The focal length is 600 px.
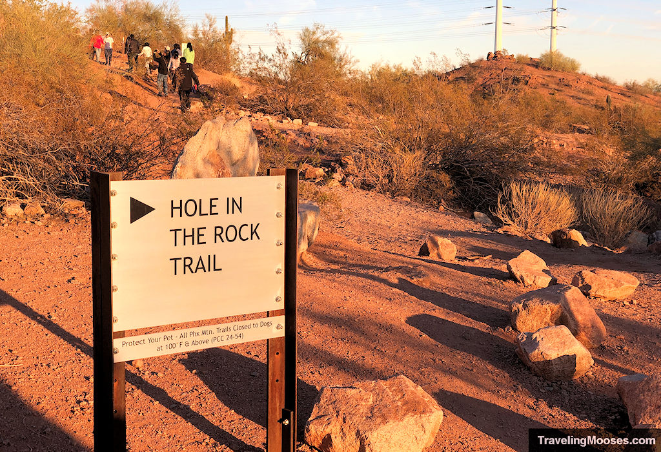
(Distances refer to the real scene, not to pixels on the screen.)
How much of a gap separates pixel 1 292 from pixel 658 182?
1567cm

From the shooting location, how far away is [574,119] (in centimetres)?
2791

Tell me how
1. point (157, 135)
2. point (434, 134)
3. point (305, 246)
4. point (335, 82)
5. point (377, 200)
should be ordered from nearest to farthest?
point (305, 246), point (157, 135), point (377, 200), point (434, 134), point (335, 82)

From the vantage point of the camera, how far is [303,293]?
6152 millimetres

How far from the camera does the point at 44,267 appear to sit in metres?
6.68

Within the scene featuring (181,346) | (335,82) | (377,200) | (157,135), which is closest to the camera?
(181,346)

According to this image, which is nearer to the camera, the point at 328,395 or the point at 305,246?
the point at 328,395

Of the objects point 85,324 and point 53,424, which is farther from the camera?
point 85,324

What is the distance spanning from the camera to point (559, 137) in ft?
74.5

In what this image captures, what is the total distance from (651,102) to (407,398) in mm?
44922

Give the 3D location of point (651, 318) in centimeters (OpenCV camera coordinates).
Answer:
(320, 92, 602)

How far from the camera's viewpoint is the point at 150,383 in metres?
4.20

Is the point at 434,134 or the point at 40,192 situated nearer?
the point at 40,192

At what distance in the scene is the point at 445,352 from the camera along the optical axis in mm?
4910

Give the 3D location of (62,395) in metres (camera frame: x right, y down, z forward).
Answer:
(-1.75, 1.10, 3.94)

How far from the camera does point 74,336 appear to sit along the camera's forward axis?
194 inches

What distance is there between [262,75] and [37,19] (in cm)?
800

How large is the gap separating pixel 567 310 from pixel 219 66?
25.9 meters

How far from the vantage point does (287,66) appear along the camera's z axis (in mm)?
20422

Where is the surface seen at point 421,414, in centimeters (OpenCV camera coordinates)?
(52, 107, 344)

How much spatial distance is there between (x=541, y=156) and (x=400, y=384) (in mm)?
13354

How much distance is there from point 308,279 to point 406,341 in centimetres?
183

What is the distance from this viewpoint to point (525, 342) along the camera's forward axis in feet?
15.1
